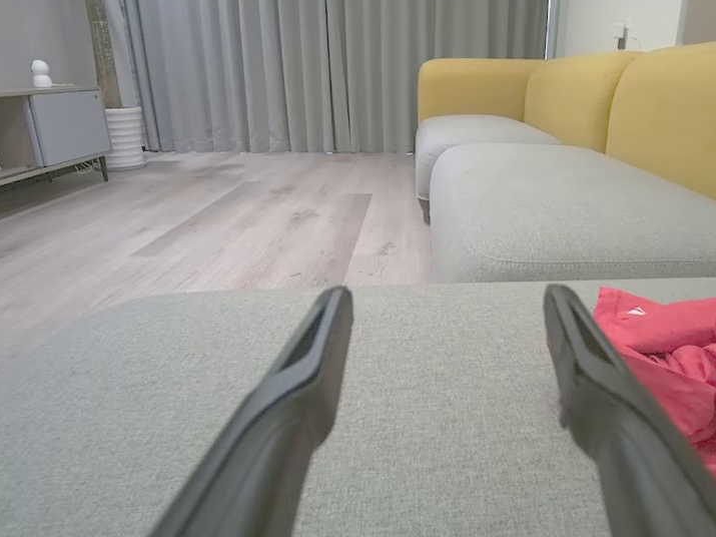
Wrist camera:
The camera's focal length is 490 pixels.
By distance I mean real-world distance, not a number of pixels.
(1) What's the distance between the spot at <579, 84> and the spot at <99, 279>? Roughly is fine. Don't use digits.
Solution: One hundred eighty centimetres
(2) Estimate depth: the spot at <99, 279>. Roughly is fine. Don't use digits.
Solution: One hundred fifty-seven centimetres
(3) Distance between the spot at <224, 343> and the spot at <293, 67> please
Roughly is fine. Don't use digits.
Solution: Three hundred fifty-two centimetres
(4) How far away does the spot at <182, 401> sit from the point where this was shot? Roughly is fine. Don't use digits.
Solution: Thirty-four centimetres
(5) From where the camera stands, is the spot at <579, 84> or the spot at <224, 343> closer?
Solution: The spot at <224, 343>
